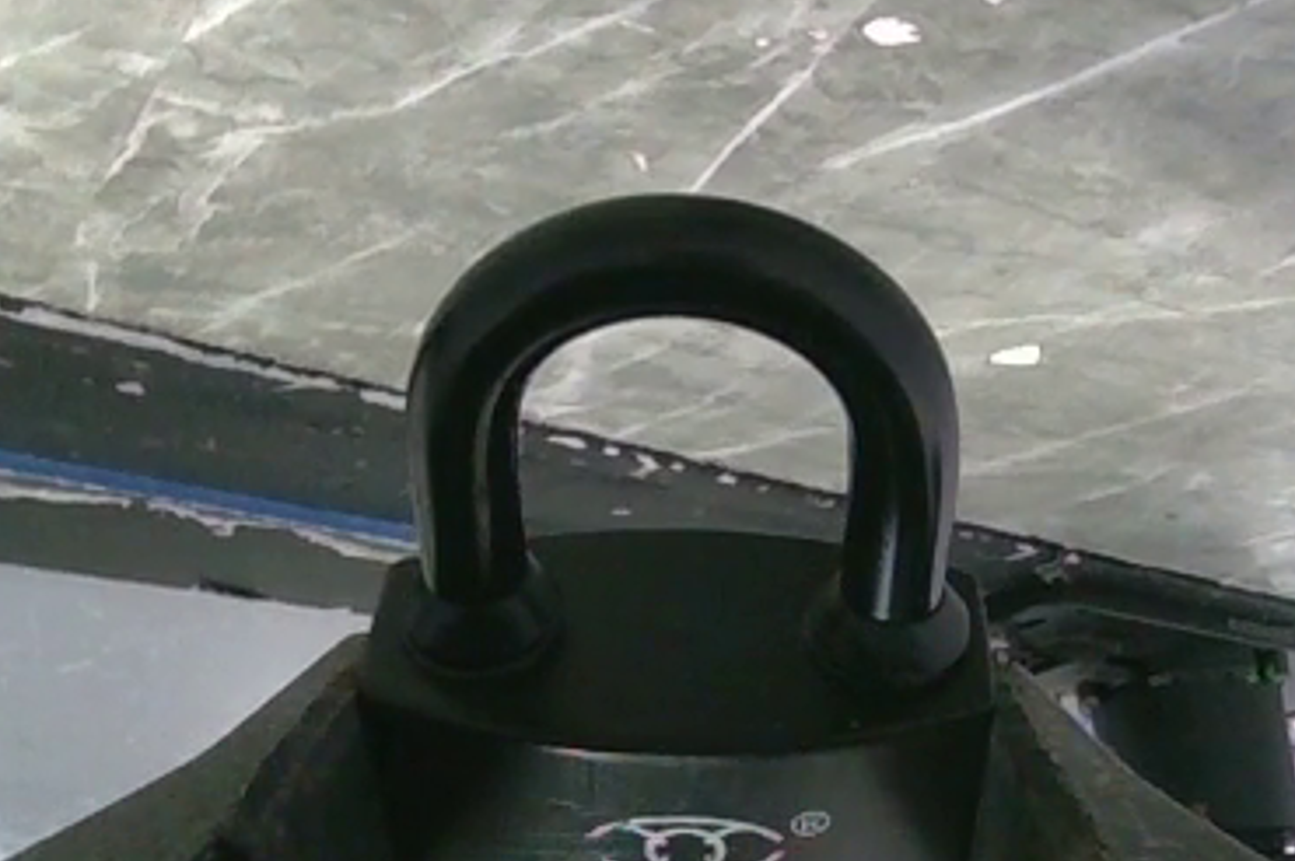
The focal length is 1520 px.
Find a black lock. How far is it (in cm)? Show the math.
Location: (677, 708)
Edge pixels: (382, 593), (987, 659)
Size in pixels = √((987 - 382)² + (659 - 593)²) = 609 px
Physical size ≈ 5.2 cm
Distance from the camera = focal length · physical size / size in pixels = 1520 · 5.2 / 609 = 13.0 cm
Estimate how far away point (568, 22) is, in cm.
21.1
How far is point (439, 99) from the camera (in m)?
0.22
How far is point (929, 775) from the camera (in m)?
0.12
